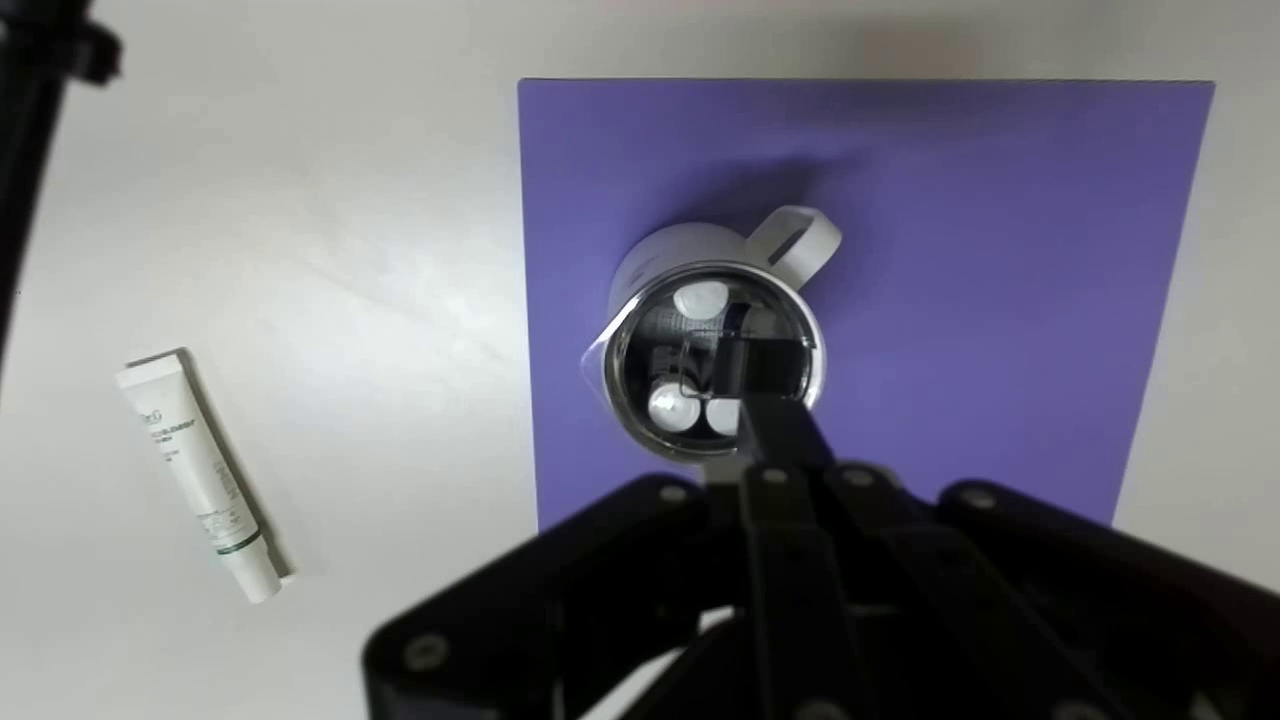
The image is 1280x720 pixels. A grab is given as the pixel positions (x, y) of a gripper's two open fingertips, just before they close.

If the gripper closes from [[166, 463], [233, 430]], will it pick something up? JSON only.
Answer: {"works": true}

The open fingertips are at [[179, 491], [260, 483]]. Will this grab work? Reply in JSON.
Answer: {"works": true}

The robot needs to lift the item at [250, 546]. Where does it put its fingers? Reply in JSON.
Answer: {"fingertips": [[165, 507], [273, 462]]}

